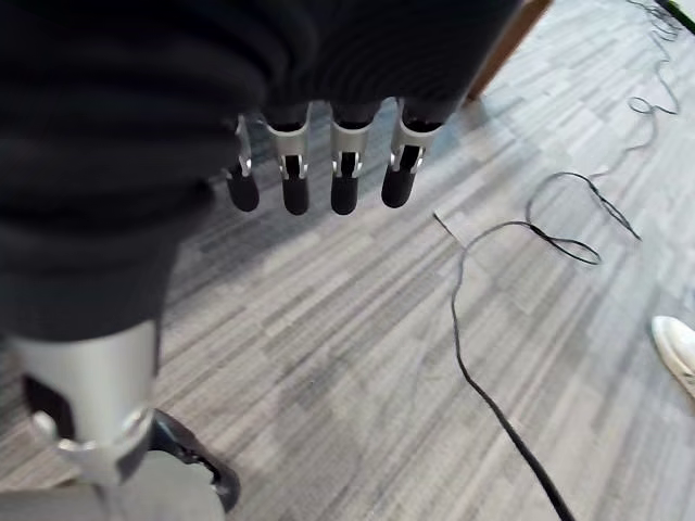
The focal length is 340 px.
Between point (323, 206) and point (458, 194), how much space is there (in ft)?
1.210

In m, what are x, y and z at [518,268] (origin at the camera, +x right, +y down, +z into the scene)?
(0.421, -0.025, 0.808)

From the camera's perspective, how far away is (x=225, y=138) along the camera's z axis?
6.6 cm

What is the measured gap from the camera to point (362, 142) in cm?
15.7

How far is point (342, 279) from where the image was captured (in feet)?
2.179

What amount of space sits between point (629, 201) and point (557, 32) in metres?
0.949

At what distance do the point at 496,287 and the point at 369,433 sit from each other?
44.0cm

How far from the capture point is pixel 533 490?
22.77 inches

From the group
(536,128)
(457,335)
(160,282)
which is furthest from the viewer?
(536,128)

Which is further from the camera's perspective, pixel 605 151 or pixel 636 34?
pixel 636 34

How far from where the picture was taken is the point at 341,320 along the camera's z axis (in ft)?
2.042

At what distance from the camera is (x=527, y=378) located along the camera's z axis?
0.677 meters

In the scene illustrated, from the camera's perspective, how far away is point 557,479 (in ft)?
1.966

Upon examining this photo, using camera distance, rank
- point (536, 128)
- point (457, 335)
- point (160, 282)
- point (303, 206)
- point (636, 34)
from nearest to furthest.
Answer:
point (160, 282) → point (303, 206) → point (457, 335) → point (536, 128) → point (636, 34)

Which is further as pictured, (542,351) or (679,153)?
(679,153)

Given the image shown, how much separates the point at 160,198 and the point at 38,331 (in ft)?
0.113

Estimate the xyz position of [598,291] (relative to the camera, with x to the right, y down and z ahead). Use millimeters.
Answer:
(636, 30, 843)

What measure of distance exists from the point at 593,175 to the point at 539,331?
642 millimetres

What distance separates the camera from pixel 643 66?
5.194 ft

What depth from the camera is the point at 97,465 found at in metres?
0.092

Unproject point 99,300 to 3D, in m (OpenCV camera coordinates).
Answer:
(-0.046, 0.004, 0.065)

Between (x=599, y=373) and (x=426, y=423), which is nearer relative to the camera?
(x=426, y=423)

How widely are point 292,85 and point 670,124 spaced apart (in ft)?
6.492
